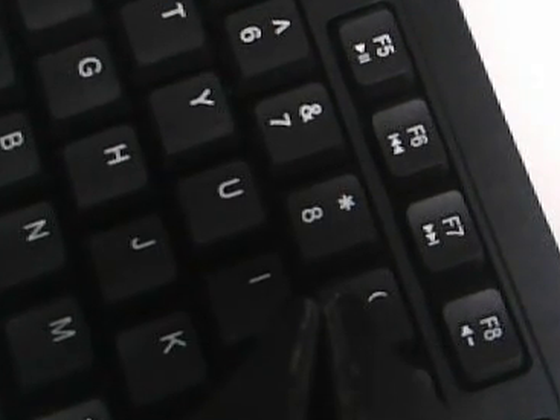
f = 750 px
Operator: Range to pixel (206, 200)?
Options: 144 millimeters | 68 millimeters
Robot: 144 millimeters
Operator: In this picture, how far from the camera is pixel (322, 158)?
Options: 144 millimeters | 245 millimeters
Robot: 144 millimeters
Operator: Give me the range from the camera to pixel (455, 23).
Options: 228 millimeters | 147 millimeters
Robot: 147 millimeters
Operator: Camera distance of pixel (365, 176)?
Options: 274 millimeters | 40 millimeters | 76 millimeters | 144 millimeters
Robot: 144 millimeters
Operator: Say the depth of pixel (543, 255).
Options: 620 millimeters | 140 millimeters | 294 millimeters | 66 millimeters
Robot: 140 millimeters
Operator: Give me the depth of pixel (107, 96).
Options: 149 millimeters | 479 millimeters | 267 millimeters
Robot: 149 millimeters
